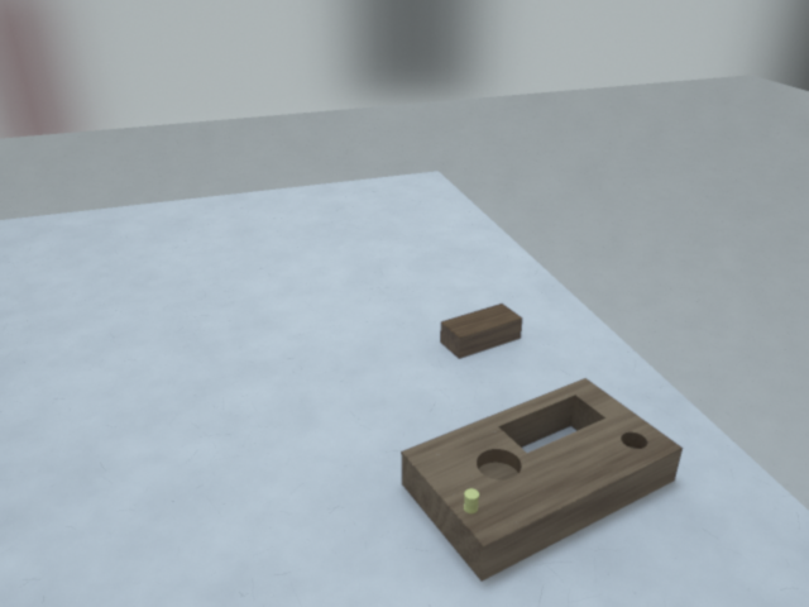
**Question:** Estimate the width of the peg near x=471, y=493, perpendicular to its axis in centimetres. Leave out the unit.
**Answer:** 1.1

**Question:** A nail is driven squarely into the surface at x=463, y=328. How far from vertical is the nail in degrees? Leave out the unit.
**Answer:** 1

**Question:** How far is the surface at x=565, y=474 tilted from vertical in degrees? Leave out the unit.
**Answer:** 90

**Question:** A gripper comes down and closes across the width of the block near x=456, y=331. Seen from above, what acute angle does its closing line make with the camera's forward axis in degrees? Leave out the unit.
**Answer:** 29

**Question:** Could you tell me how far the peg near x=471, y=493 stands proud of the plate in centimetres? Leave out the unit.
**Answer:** 1.5

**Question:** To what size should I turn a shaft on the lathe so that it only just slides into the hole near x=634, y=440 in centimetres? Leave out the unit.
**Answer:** 2.2

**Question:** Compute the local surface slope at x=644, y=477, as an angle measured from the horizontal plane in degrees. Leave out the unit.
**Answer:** 90

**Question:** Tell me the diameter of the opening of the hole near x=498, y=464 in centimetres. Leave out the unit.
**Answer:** 3.7

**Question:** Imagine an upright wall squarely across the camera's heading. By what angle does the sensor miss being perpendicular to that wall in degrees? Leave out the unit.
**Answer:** 60

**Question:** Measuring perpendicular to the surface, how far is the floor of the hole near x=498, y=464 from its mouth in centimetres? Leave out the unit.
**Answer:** 1.5

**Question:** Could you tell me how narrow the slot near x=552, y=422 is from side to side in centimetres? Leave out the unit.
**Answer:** 4.0

